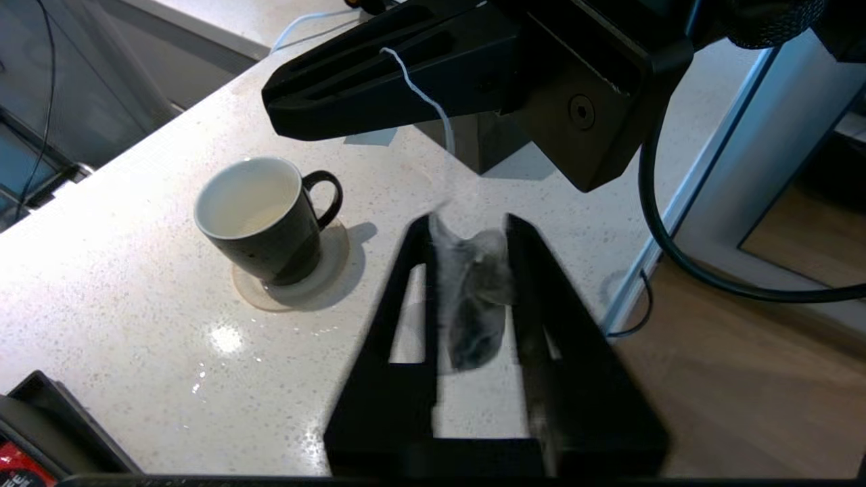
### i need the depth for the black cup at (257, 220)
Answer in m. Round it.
0.38

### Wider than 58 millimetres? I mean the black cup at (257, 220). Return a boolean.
true

